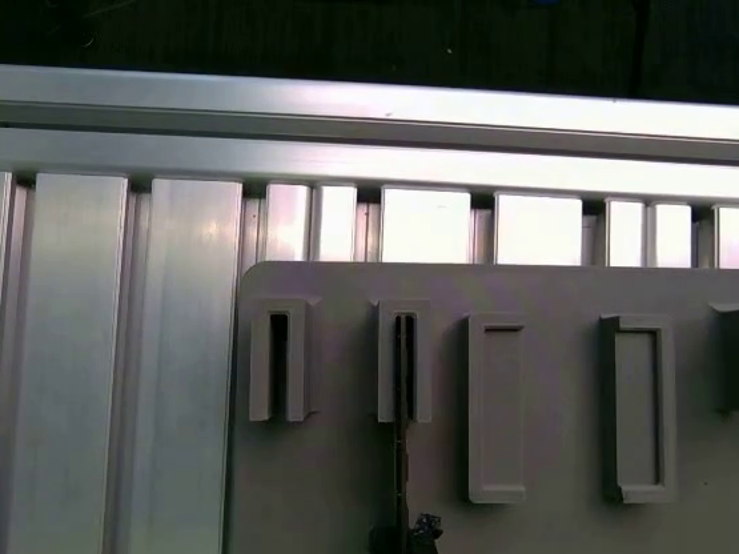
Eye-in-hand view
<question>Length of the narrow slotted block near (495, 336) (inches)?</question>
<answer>2.3 in.</answer>
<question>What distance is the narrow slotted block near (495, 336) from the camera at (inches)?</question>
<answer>6.5 in.</answer>
